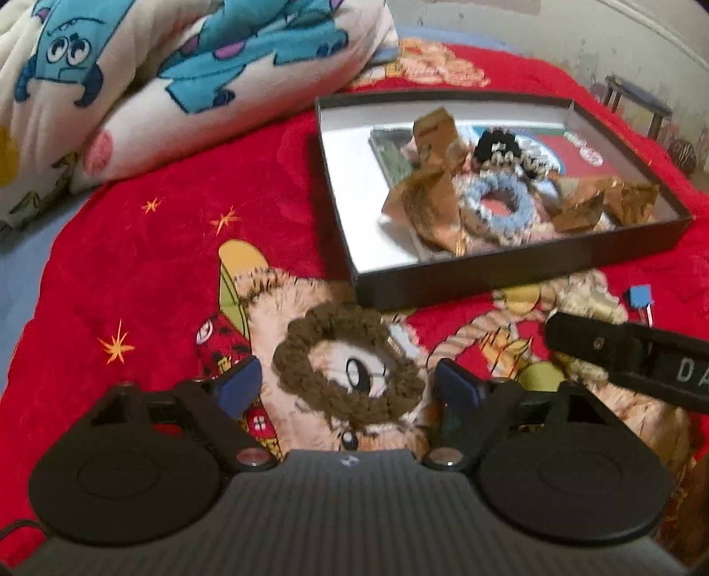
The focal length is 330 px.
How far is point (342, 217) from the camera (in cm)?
22.4
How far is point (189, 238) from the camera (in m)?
0.219
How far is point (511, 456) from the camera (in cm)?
5.6
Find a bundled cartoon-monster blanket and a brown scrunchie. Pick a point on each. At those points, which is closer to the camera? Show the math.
Bundled cartoon-monster blanket: pixel (181, 76), depth ≈ 25.7 cm
Brown scrunchie: pixel (326, 321), depth ≈ 16.3 cm
Depths: 16.3 < 25.7
Closer to the camera: brown scrunchie
